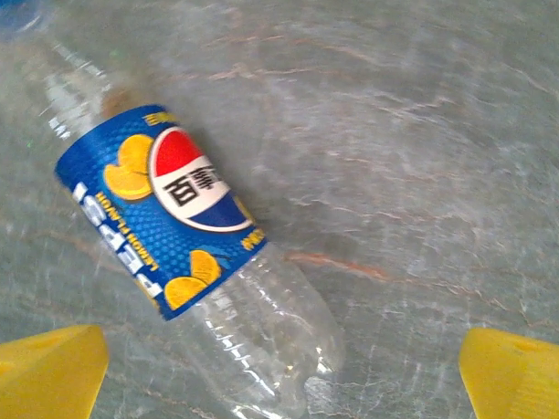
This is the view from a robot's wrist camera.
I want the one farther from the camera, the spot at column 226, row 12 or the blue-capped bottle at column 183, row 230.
The spot at column 226, row 12.
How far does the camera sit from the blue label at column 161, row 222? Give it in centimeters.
Around 14.1 cm.
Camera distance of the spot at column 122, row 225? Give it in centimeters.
Around 13.9 cm.
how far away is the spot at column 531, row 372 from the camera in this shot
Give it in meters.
Around 0.068 m.
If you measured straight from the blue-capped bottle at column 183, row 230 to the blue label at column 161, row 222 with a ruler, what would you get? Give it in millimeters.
Around 9 mm.
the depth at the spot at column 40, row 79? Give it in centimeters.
Around 19.5 cm.
